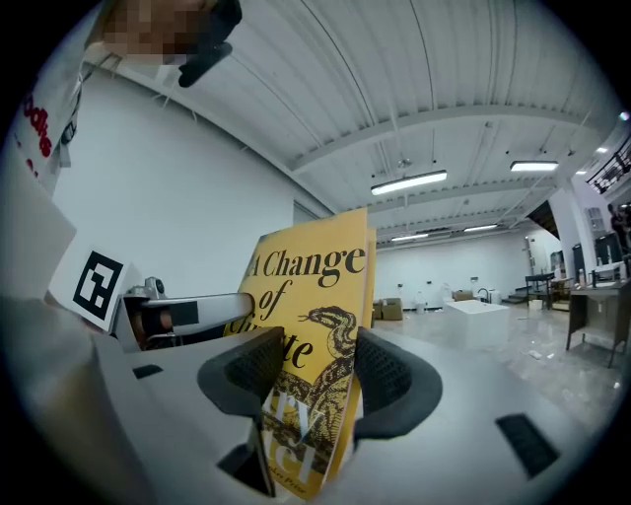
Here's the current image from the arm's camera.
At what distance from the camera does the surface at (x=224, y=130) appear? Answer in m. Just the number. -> 1.26
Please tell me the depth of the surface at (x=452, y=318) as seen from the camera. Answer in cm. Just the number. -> 254
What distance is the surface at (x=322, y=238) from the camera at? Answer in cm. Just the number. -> 12
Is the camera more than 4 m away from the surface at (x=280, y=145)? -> no
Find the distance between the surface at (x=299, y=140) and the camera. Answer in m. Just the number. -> 1.60
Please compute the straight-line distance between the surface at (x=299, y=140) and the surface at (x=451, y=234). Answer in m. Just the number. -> 5.39
